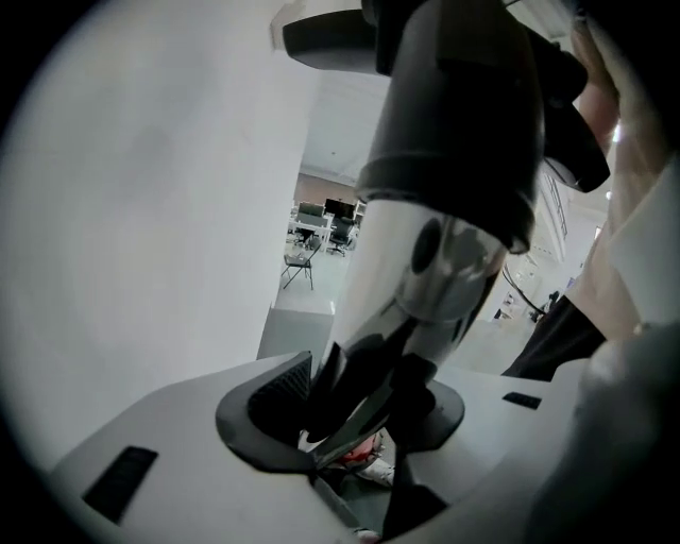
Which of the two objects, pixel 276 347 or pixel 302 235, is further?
pixel 302 235

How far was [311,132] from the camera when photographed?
2.591 metres

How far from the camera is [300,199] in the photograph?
215.26 inches

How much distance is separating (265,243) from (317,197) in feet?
17.599

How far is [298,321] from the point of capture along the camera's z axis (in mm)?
1423

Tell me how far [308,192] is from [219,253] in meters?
5.956

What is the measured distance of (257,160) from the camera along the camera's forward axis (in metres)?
0.366

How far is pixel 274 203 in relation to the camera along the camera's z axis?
805mm

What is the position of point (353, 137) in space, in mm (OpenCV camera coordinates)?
(251, -2600, 2549)

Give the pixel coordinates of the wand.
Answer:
[383,266]

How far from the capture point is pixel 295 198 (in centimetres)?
546.2

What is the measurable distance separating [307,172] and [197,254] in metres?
6.090

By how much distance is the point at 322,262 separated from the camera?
11.726ft

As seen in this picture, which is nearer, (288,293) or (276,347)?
(276,347)

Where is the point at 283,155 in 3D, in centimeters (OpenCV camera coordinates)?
(-28.5, -58.4, 67.3)

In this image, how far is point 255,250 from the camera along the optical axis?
1.943 ft

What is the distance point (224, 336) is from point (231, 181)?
14.43 inches

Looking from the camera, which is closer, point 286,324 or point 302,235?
point 286,324
